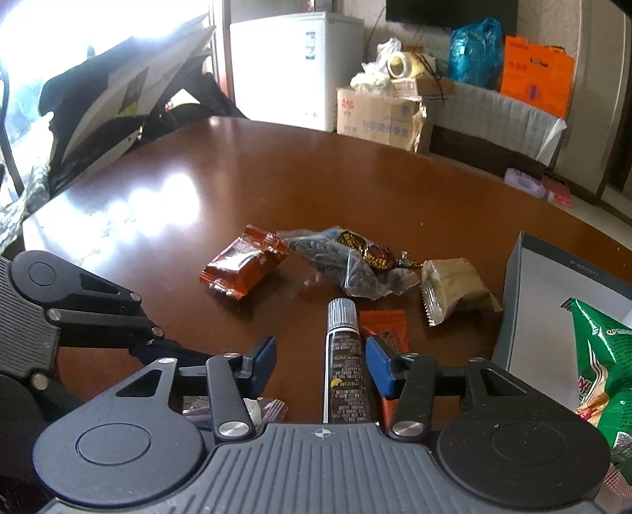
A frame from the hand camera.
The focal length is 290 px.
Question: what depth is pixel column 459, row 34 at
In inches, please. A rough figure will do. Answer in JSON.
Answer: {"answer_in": 47}

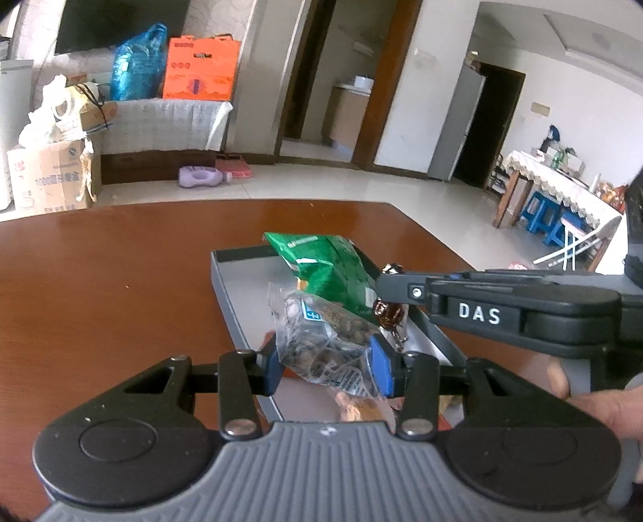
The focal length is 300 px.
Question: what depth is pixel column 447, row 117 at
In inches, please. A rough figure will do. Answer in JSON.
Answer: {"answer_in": 116}

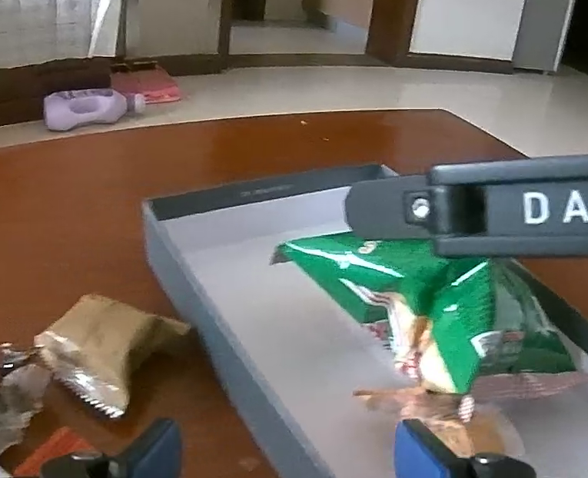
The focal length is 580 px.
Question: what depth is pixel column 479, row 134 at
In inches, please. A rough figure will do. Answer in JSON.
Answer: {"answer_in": 24}

